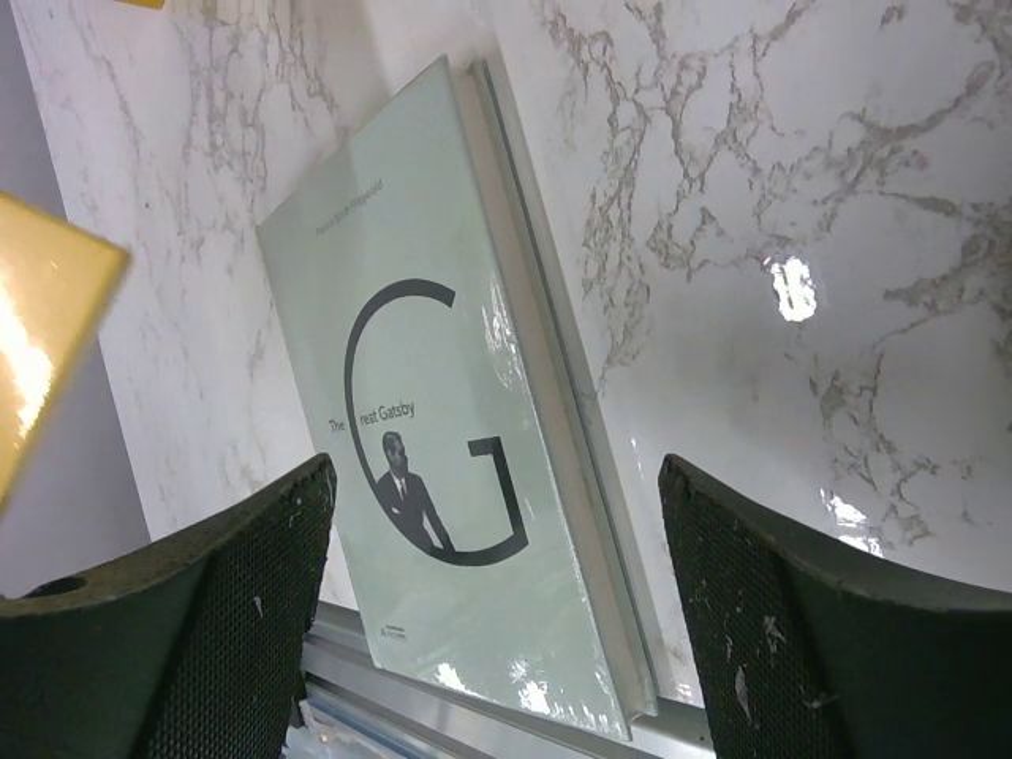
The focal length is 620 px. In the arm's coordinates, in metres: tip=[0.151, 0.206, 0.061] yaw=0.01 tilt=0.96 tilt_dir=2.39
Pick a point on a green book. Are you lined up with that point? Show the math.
Green book: at (486, 585)
Going straight down, the gripper lands at: (626, 416)
Offset right in the picture: about -0.042 m
Offset up in the picture: about -0.068 m
Picture right, in the arm's axes = (cos(yaw), sin(yaw)) = (cos(0.01), sin(0.01)) = (1.000, 0.010)
Picture up, in the arm's axes = (-sin(yaw), cos(yaw)) = (-0.010, 1.000)
Move = offset right * picture right + offset up * picture up = -0.042 * (1.000, 0.010) + (-0.068) * (-0.010, 1.000) = (-0.041, -0.068) m
New position = tip + move = (0.151, 0.206) + (-0.041, -0.068) = (0.110, 0.138) m
Length of the move = sqrt((-0.041)^2 + (-0.068)^2) = 0.079 m
Lined up (within 0.02 m)? 0.079 >= 0.02, so no
